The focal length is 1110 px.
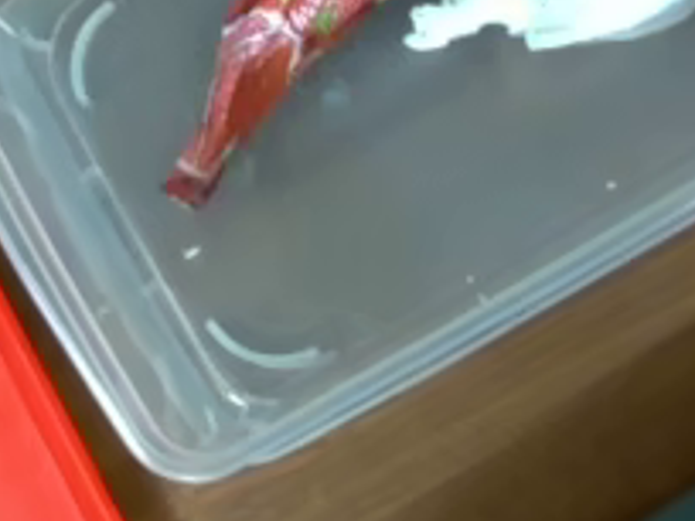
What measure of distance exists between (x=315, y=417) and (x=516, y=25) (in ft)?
0.477

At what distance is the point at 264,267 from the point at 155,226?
41 millimetres

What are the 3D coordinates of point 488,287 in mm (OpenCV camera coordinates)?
(45, 8, 373)

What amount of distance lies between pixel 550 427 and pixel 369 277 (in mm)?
74

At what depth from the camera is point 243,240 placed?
1.243ft

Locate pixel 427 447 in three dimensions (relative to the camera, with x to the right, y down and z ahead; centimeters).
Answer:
(2.4, 6.0, 37.5)

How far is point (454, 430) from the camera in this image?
0.375 meters

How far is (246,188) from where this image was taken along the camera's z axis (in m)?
0.380

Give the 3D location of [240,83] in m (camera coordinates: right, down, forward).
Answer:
(-0.037, -0.060, 0.368)

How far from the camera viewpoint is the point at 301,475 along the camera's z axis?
1.232ft

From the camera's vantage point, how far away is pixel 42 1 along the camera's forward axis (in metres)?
0.381

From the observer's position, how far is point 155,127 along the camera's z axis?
38.4 centimetres

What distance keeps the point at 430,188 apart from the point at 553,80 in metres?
0.055

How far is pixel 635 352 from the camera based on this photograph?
1.231 feet

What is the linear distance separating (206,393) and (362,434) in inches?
2.10

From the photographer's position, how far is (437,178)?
14.90 inches

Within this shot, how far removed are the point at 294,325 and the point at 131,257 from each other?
2.41 inches

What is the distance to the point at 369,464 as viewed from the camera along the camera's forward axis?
0.375 m
